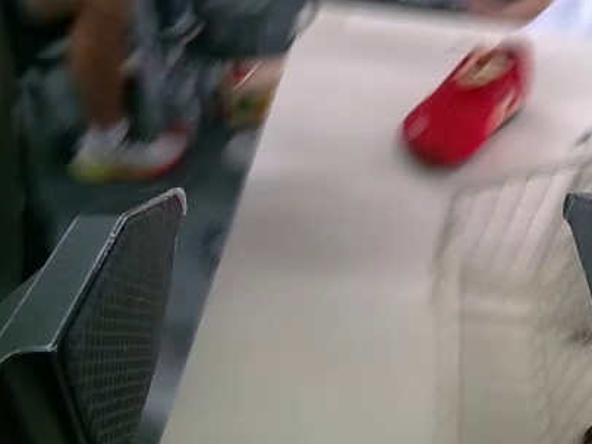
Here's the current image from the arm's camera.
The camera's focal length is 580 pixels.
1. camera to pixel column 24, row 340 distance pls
Looks like 6.4 centimetres.
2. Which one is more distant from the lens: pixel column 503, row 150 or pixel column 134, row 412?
Pixel column 503, row 150 lies farther out.
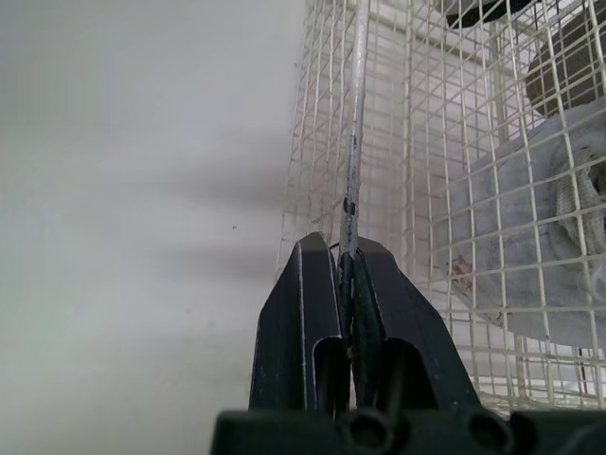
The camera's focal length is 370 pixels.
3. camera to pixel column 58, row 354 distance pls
Looks like 14.0 centimetres.
